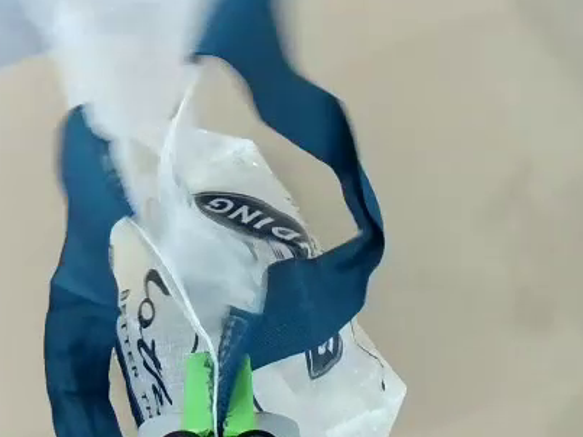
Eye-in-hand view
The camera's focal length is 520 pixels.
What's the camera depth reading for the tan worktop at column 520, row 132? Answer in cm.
About 49.2 cm.
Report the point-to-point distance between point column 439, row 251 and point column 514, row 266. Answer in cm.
About 8.0 cm, straight-line.
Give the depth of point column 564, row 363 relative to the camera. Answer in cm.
Looks like 46.6 cm.
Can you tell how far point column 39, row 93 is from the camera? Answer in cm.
49.0 cm.
